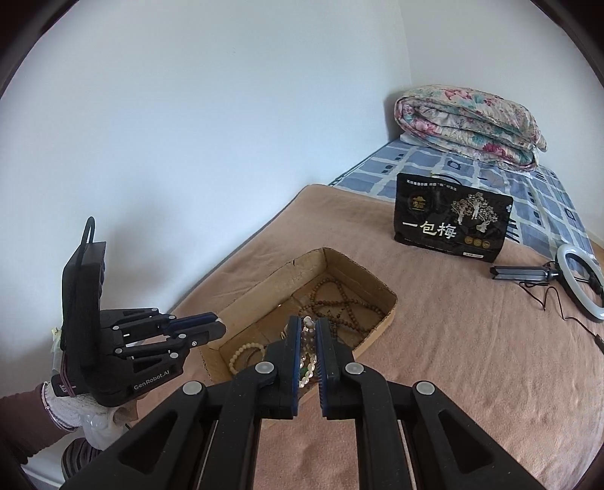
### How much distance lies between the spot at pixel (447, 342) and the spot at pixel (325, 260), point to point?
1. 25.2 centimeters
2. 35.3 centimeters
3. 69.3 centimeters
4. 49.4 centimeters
1

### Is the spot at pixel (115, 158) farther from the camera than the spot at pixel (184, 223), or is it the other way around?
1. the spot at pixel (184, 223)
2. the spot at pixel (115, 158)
1

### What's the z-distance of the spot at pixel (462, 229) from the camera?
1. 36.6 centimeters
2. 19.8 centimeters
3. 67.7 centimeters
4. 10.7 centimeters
1

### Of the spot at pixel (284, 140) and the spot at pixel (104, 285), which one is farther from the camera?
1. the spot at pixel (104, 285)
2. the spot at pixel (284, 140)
2

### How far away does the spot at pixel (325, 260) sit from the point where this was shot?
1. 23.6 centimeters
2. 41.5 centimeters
2

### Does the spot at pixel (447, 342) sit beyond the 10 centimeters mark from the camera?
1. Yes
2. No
1

